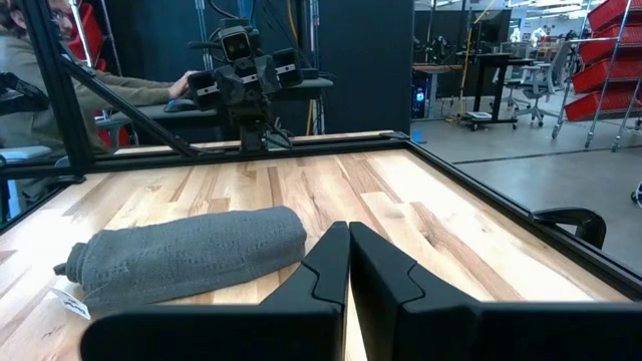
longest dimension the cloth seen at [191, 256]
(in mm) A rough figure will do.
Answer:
About 242 millimetres
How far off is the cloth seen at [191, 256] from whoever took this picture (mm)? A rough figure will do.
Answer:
About 342 millimetres
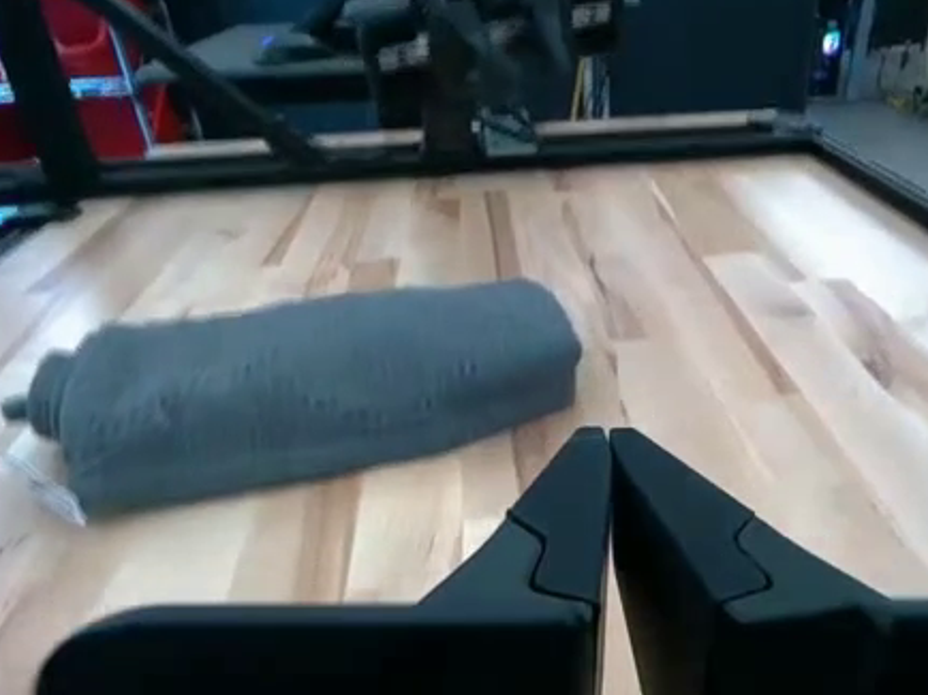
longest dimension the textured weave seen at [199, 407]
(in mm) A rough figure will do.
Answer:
About 241 millimetres
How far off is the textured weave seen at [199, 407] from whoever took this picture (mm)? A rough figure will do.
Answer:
About 298 millimetres
